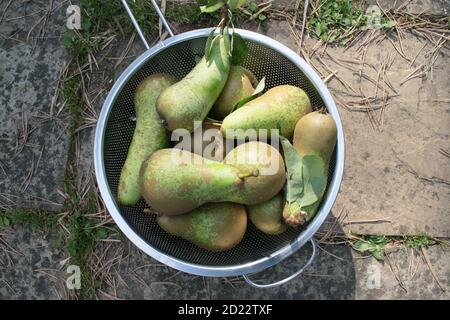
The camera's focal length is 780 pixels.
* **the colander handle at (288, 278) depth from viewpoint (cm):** 76
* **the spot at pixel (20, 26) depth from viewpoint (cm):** 90
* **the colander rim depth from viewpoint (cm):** 75
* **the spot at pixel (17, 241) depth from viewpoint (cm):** 89
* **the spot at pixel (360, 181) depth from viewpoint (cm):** 88
